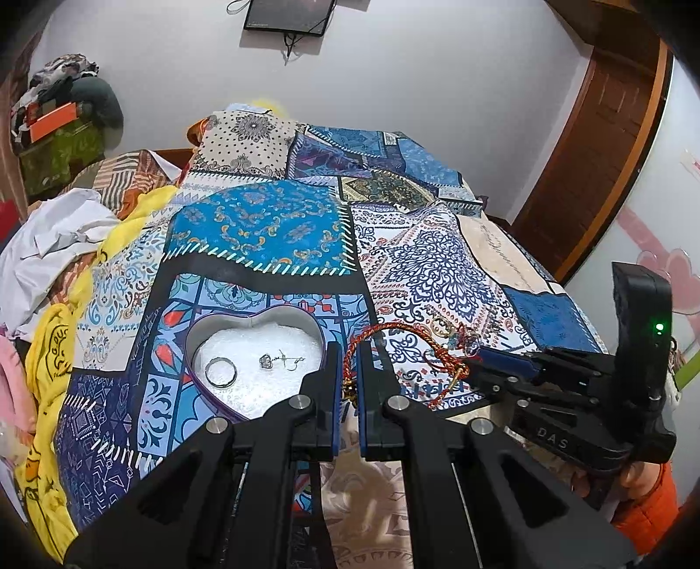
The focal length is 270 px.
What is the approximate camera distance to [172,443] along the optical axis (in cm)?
12.4

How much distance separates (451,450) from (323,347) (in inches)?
5.27

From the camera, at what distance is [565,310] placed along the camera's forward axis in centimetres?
31.0

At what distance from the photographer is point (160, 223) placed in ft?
0.830

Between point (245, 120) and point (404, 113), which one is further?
point (404, 113)

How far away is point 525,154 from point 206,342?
2.332 m

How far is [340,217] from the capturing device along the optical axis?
351mm

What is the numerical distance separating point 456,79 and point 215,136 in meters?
1.462

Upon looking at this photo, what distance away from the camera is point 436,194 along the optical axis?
662 mm

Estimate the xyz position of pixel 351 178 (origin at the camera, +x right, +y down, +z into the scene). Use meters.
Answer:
(0.002, -0.206, 0.509)

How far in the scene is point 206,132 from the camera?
494mm

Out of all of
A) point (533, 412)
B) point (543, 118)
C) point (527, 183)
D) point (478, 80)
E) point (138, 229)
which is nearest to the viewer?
point (533, 412)

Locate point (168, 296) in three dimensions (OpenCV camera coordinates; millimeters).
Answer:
(-164, 13, 201)

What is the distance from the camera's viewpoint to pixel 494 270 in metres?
0.328

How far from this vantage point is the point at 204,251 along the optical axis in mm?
239

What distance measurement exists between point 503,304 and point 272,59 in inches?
57.79

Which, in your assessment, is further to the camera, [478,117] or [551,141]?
[551,141]
